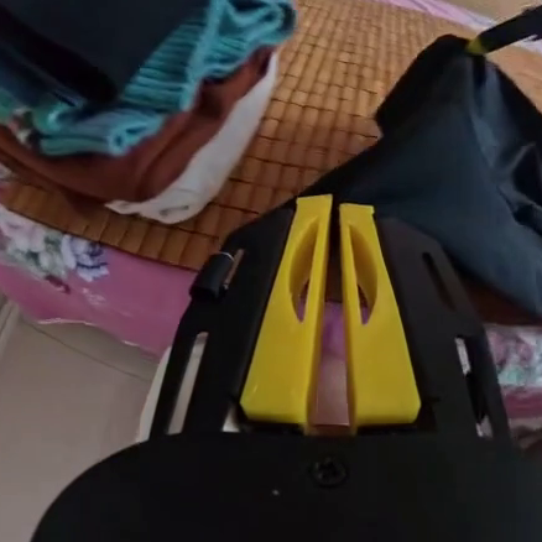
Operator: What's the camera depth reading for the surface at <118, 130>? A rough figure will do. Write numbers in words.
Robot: twenty-four centimetres
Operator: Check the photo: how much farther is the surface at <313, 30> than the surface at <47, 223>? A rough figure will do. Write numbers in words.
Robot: twenty-six centimetres
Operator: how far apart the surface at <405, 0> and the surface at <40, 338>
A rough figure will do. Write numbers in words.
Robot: one hundred sixty-two centimetres
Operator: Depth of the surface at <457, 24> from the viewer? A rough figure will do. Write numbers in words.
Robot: eighty-three centimetres
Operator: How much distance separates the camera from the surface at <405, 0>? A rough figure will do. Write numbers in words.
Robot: eighty-eight centimetres
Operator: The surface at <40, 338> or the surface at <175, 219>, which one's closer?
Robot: the surface at <175, 219>
